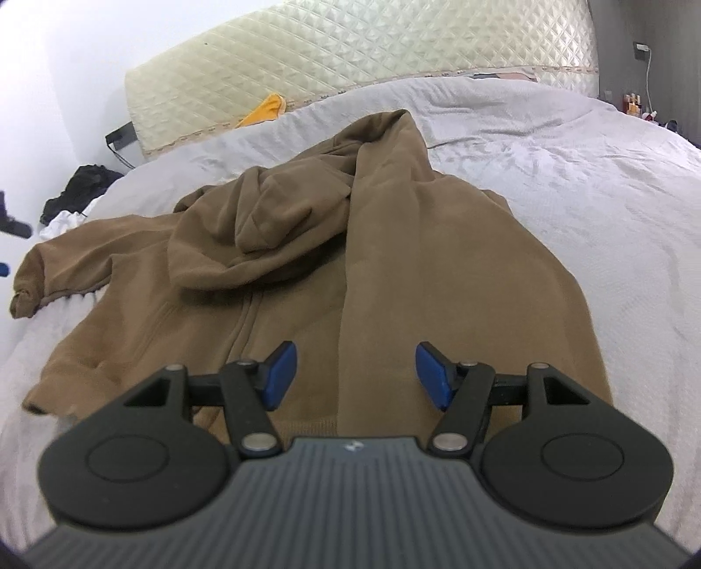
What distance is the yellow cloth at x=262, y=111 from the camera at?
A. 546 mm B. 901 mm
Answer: B
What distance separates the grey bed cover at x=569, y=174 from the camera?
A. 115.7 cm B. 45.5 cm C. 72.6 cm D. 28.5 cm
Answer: B
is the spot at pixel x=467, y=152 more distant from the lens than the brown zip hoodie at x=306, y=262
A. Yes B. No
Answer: A
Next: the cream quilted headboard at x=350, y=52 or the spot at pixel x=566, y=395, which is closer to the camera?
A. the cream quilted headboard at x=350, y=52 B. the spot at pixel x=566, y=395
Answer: B
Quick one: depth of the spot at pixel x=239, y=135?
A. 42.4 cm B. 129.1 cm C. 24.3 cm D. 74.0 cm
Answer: D
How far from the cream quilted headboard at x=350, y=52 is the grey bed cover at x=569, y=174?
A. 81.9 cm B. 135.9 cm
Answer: A
